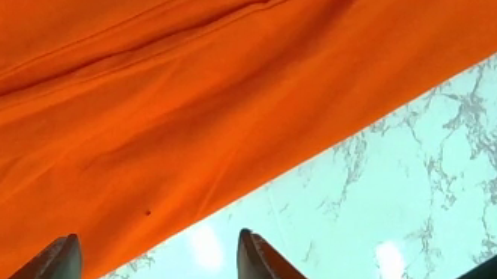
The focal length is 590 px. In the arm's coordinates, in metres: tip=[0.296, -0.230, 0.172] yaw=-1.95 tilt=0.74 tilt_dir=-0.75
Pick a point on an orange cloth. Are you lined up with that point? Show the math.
Orange cloth: pixel (11, 29)
Going straight down, the gripper lands at: (61, 152)
Gap right in the image ≈ -0.021 m
Gap up in the image ≈ 0.060 m
Image right, in the arm's axes = (cos(yaw), sin(yaw)) = (cos(-1.95), sin(-1.95)) = (-0.370, -0.929)
Image up, in the arm's axes = (-sin(yaw), cos(yaw)) = (0.929, -0.370)
Move = gap right * image right + gap up * image up = -0.021 * (-0.370, -0.929) + 0.060 * (0.929, -0.370) = (0.064, -0.003) m
Goal = tip + move = (0.296, -0.230) + (0.064, -0.003) = (0.360, -0.233) m
Distance to move = sqrt(0.064^2 + (-0.003)^2) = 0.064 m
Lined up (within 0.02 m)? 0.064 >= 0.02, so no
